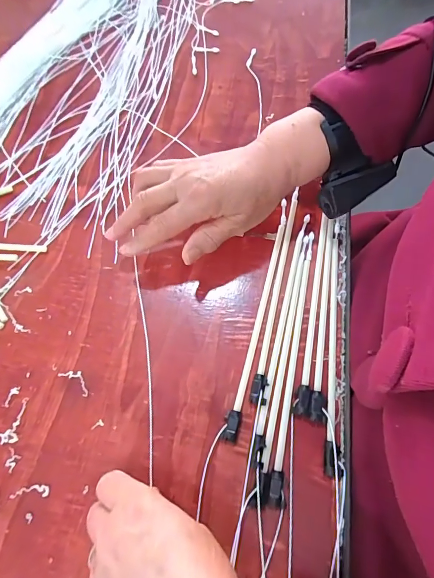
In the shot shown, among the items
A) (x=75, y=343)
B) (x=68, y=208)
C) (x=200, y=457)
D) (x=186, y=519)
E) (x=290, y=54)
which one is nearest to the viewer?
(x=186, y=519)

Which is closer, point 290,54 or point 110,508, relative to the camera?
point 110,508

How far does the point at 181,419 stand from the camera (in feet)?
1.023

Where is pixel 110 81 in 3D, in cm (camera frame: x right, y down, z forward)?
(-13.4, -26.1, 44.7)

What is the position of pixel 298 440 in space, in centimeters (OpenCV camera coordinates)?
(6.5, 11.8, 29.9)

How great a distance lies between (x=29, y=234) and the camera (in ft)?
1.263

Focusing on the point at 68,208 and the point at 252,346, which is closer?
the point at 252,346

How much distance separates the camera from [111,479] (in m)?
0.263

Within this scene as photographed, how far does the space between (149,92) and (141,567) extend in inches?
17.73

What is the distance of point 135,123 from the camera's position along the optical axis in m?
0.422

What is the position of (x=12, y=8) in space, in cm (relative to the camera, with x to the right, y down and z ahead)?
(-29.9, -41.0, 51.7)

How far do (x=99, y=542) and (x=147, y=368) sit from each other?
12.7cm

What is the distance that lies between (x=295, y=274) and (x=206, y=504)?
201 mm

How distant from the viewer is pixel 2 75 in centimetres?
47.0

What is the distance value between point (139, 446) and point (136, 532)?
89 millimetres

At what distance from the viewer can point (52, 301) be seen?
35.6 centimetres

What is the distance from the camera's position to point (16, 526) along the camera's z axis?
29.4 cm

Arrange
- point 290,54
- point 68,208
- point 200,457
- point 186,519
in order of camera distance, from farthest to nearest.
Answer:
1. point 290,54
2. point 68,208
3. point 200,457
4. point 186,519

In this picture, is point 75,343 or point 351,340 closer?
point 351,340

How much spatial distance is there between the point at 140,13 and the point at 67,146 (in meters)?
0.241

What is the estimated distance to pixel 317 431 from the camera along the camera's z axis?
30.1 cm

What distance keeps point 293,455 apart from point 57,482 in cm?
18.5

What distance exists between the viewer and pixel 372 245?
34.8 centimetres
